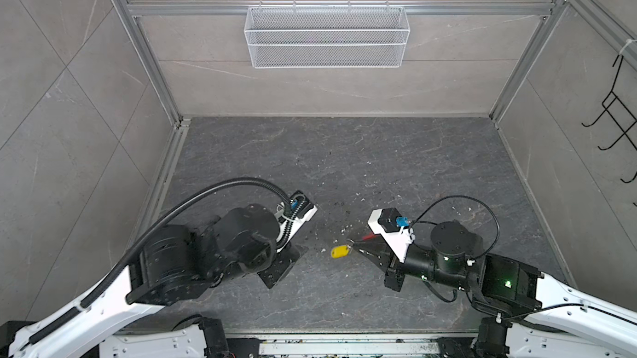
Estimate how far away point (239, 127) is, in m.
1.202
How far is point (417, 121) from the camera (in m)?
1.219
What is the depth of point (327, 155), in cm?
112.1
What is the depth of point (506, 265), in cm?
51.2
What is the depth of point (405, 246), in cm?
58.0
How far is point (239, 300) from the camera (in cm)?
83.0
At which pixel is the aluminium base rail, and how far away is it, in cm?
(283, 357), 76.4 cm
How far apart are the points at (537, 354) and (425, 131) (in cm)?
72.5
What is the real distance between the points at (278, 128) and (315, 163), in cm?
21.0
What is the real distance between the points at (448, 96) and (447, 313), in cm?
71.8
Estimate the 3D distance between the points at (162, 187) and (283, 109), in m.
0.486
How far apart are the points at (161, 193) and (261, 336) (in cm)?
53.9
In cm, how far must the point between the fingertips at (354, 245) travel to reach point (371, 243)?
4.6
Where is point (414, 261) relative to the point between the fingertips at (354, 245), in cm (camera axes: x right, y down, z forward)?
9.4, 0.2, -8.3
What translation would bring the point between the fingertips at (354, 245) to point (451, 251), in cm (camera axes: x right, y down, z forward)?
12.3, -4.1, -16.5
